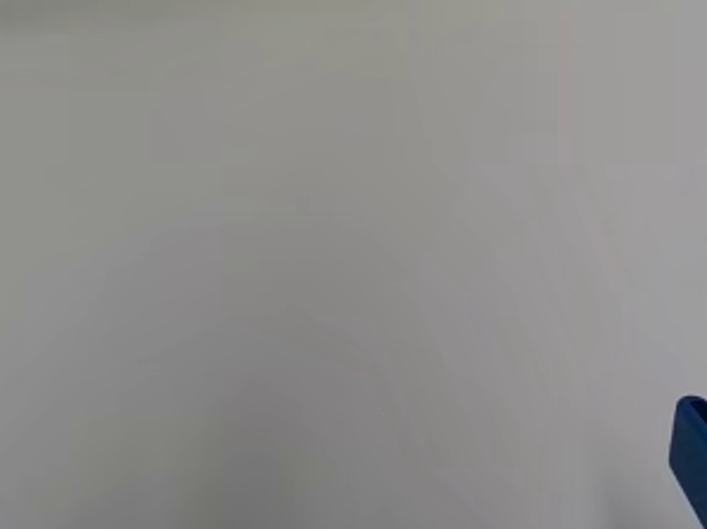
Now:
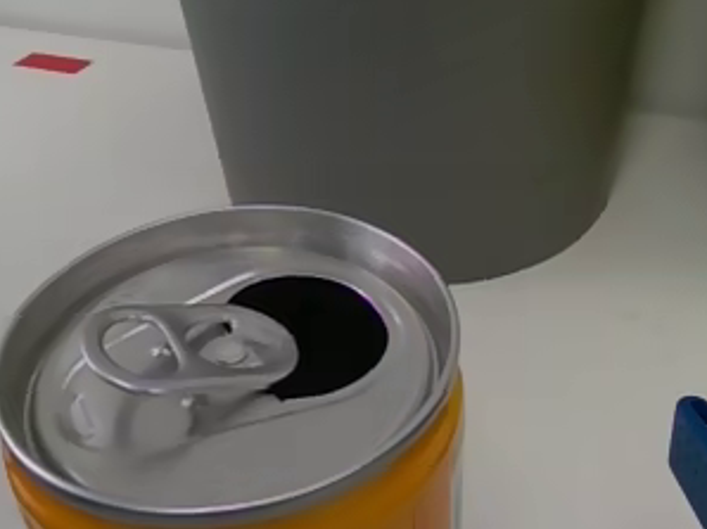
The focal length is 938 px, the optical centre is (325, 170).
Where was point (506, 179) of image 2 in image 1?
out of view
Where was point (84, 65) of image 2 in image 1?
out of view
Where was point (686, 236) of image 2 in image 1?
out of view
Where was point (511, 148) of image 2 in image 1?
out of view
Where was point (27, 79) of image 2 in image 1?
out of view
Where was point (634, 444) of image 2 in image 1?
out of view
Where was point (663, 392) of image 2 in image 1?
out of view
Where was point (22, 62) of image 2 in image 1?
out of view
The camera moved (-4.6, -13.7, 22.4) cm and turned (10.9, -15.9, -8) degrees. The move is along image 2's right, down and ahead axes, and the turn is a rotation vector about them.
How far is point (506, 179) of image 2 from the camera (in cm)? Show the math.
In image 1: out of view, so can't triangulate
Depth by eye ~ 31.0 cm
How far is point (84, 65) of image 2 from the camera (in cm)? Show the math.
In image 1: out of view, so can't triangulate
Depth by eye ~ 52.8 cm
